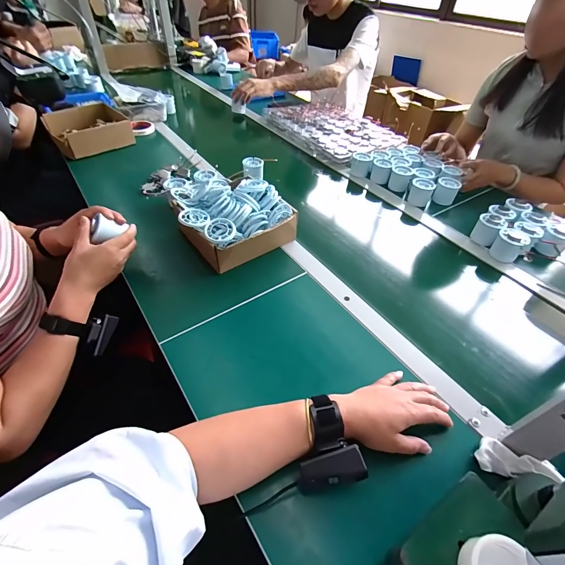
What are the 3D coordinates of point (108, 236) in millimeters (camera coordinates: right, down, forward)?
(-309, -81, 557)

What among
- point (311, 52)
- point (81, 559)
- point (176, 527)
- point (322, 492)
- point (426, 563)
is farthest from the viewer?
point (311, 52)

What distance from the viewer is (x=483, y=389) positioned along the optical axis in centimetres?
47.0

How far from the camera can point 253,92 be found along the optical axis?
124.0cm

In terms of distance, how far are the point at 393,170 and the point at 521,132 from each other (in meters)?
0.378

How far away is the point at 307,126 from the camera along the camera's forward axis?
1.116 metres

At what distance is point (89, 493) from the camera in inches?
9.47

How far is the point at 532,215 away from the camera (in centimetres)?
72.2

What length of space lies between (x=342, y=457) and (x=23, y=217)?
1.478 metres

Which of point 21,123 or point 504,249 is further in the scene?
point 21,123

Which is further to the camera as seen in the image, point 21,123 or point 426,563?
point 21,123

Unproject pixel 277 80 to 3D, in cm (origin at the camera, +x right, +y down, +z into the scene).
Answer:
(-2.1, -81.9, 127.6)

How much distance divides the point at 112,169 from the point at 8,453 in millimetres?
902

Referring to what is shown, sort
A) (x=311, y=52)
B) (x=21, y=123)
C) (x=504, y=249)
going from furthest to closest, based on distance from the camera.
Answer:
(x=311, y=52), (x=21, y=123), (x=504, y=249)

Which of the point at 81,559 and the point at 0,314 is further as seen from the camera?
the point at 0,314

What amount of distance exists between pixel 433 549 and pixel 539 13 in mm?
1099

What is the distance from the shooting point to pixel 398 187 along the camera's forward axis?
88.6 cm

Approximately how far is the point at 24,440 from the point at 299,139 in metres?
1.042

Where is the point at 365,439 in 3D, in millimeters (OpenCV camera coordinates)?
(97, 183, 366)

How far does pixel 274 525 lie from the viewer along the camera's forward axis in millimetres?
361

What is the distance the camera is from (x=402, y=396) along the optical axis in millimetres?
405

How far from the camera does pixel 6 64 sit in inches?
15.71

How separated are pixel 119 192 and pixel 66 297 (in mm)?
776
